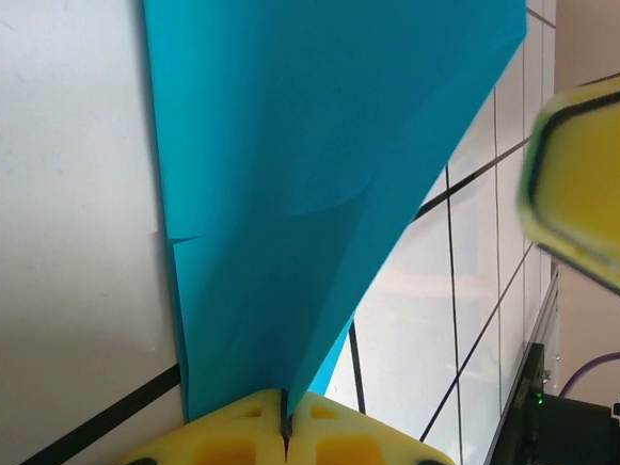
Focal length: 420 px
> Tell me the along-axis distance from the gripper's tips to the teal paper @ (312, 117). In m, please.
0.015
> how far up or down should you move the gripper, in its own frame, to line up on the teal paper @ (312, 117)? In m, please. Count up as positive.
0.061
